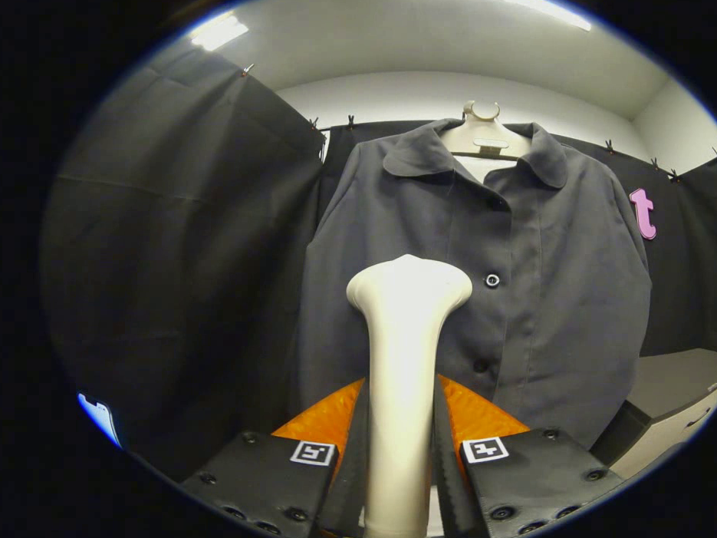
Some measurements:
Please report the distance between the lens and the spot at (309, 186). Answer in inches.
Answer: 47.5
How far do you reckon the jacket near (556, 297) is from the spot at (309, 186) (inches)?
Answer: 48.1
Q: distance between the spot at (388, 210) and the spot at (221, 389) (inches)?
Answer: 30.8
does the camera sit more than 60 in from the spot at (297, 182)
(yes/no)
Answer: No.
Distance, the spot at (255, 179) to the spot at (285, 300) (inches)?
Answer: 21.8
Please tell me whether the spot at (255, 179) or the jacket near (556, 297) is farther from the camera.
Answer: spot at (255, 179)
